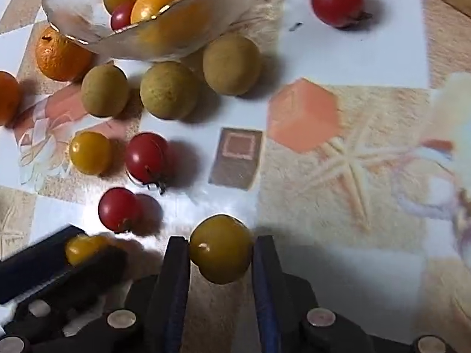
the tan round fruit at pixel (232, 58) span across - 2.4 cm
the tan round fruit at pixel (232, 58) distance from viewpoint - 14.3 cm
